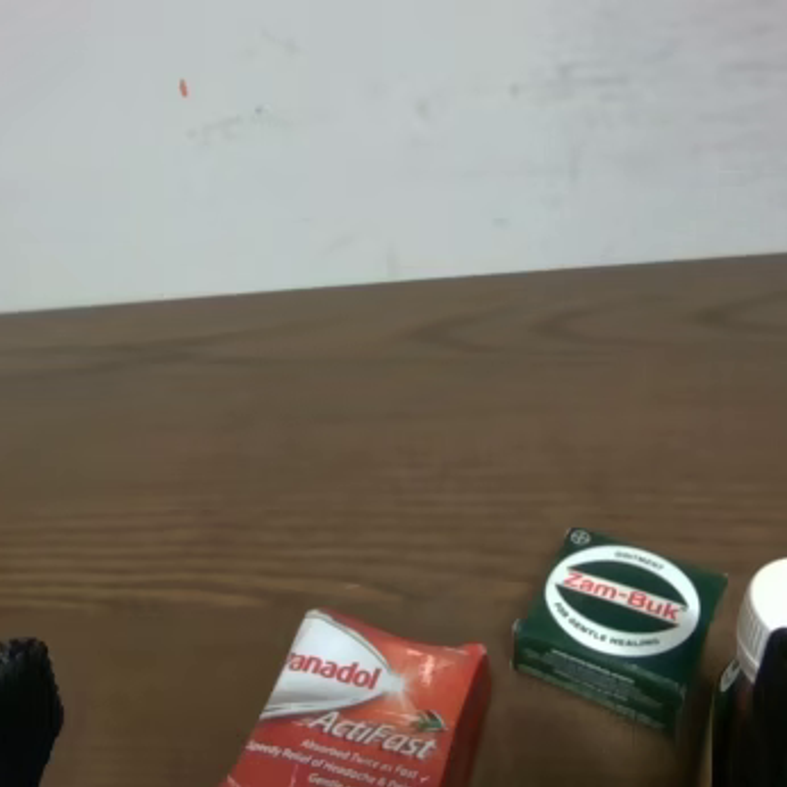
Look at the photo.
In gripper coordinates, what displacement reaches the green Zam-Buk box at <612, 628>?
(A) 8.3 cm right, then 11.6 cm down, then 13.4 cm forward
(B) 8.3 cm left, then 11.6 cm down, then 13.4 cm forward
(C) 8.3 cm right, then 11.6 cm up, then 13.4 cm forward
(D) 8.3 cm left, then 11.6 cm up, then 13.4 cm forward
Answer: (A)
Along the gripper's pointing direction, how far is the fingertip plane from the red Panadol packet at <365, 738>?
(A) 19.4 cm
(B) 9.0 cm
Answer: (B)
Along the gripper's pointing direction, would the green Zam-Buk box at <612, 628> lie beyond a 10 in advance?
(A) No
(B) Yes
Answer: (A)
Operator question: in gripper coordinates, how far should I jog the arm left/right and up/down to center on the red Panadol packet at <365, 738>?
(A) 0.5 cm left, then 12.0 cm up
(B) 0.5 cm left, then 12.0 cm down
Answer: (B)
